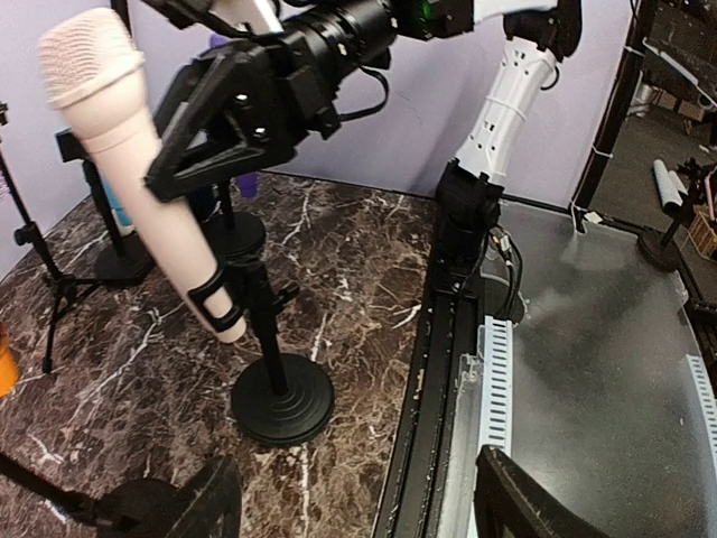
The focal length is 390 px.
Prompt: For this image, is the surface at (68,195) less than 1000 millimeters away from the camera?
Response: Yes

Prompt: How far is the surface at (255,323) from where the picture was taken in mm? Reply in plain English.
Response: 303 millimeters from the camera.

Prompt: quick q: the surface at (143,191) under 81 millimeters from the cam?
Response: No

